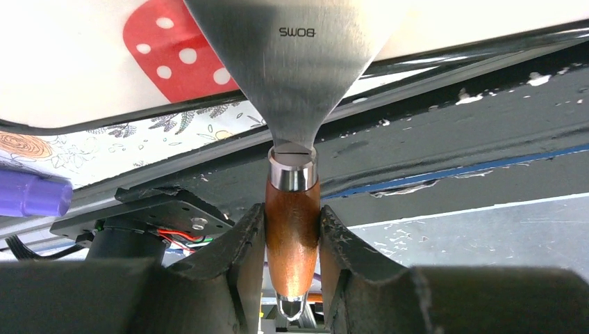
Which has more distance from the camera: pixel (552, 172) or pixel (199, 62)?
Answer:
pixel (552, 172)
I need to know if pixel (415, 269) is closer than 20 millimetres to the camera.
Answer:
nope
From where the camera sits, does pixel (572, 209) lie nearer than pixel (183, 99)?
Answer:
nope
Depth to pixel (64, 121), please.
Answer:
161 millimetres
